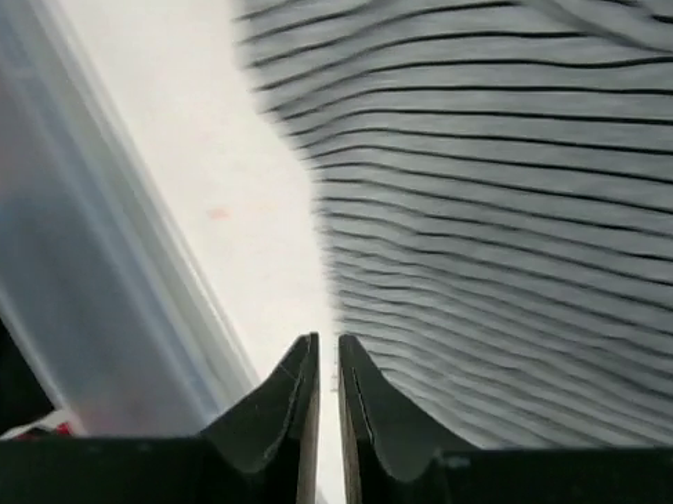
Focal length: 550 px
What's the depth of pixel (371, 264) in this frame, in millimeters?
around 194 millimeters
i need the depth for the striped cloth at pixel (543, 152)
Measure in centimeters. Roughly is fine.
around 13 centimeters
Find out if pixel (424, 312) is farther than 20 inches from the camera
no
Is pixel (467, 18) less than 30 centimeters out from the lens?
yes
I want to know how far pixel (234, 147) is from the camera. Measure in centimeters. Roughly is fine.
around 22 centimeters
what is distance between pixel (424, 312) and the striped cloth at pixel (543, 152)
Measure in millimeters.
around 73 millimeters
